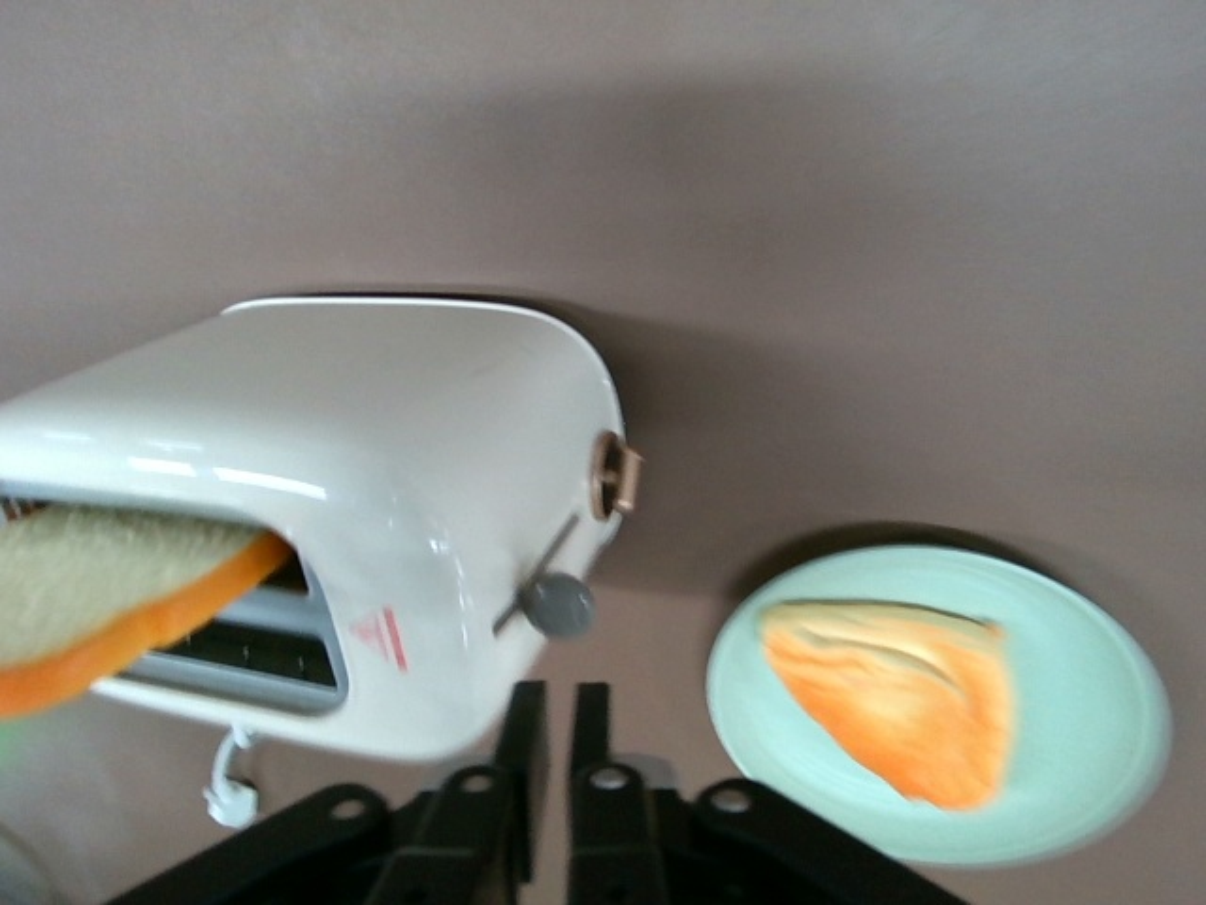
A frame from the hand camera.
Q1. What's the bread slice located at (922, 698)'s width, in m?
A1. roughly 0.100 metres

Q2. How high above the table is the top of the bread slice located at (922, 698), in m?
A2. roughly 0.049 metres

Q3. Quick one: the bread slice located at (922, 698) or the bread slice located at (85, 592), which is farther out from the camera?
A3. the bread slice located at (922, 698)

